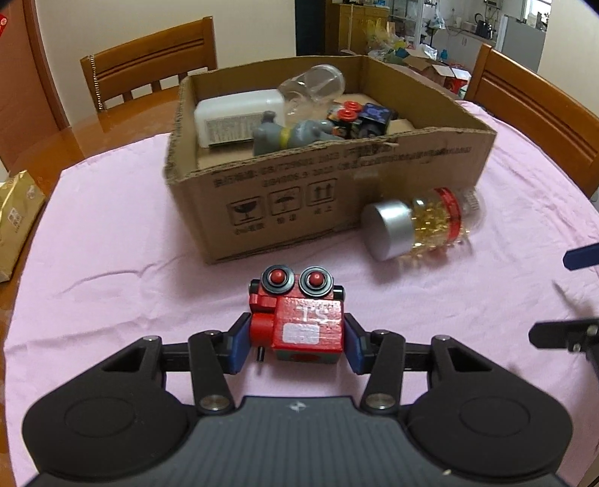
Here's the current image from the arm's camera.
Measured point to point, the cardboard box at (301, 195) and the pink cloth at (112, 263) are 0.158 metres apart.
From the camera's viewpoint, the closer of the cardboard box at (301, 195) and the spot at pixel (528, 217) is the cardboard box at (301, 195).
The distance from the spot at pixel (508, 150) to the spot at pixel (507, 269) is 0.230 metres.
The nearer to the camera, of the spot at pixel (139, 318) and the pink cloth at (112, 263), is the spot at pixel (139, 318).
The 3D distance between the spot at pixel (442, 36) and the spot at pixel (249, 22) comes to 3.505 metres.
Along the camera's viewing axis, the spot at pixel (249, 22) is 1.431 metres out.
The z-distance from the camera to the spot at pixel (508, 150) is 0.302 metres.
